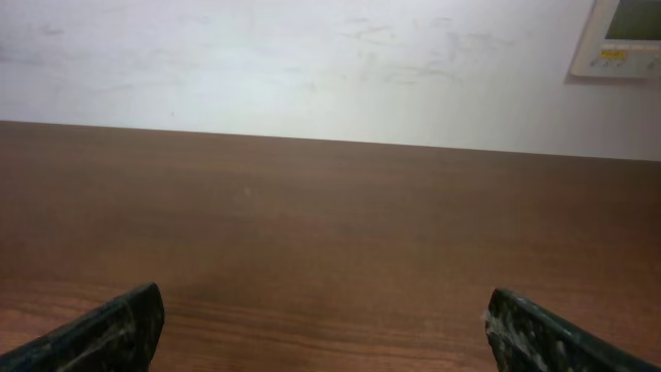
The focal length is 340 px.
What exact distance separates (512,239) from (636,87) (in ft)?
1.247

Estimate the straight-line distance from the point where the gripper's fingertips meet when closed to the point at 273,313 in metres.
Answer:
0.218

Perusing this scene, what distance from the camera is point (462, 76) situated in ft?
1.808

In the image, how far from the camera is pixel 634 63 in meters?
0.507

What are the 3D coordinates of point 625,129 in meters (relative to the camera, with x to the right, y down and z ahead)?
(0.508, -0.093, 0.567)

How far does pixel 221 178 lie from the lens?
1.632 ft

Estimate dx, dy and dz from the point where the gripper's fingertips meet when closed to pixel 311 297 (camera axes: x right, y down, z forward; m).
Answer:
(-0.015, 0.069, 0.215)

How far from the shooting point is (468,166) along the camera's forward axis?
552 millimetres

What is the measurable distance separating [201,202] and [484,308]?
35.0 cm

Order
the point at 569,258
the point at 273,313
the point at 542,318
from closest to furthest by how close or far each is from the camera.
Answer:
1. the point at 542,318
2. the point at 273,313
3. the point at 569,258

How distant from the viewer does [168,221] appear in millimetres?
401

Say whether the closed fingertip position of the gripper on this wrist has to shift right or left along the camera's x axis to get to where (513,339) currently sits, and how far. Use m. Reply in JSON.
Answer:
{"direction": "right", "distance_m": 0.047}

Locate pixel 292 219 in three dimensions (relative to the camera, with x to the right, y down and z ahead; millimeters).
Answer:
(-43, 43, 412)

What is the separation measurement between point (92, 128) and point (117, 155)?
0.154 m

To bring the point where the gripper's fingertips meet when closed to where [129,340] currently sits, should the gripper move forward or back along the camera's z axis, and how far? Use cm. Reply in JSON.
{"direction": "back", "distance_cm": 1.7}

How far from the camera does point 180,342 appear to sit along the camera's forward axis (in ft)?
0.871

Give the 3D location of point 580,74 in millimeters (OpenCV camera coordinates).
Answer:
(399, -173, 524)

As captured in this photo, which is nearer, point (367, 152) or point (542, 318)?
point (542, 318)

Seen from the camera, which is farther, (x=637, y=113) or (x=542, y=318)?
(x=637, y=113)

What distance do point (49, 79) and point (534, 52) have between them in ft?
2.784

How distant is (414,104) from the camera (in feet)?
1.904

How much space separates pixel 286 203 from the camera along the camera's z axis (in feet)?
1.458

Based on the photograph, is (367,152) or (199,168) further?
(367,152)

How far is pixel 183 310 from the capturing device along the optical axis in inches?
11.50

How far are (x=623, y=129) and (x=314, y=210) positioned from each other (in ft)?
1.817

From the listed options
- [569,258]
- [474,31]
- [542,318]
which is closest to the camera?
[542,318]

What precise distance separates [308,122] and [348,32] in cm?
16.7
